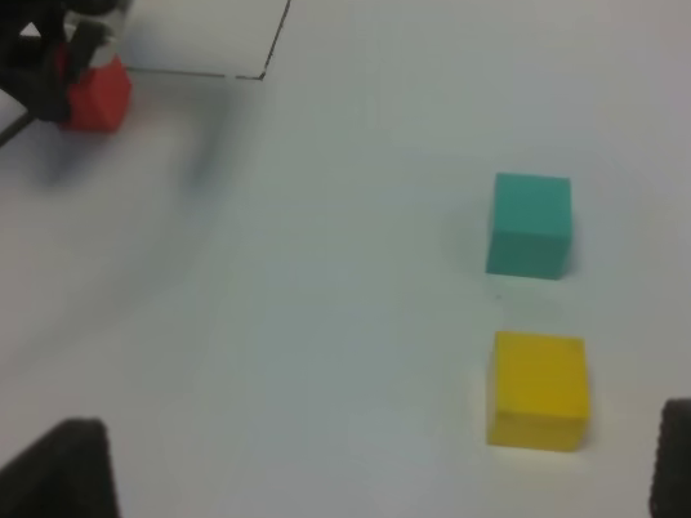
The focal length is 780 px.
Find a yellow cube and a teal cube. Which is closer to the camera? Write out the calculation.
Yellow cube: at (538, 391), depth ≈ 34.6 cm
Teal cube: at (530, 224), depth ≈ 40.3 cm
Compare the depths: 34.6 < 40.3
Closer to the camera: yellow cube
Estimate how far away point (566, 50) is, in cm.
54.4
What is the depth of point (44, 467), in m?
0.099
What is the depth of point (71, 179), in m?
0.481
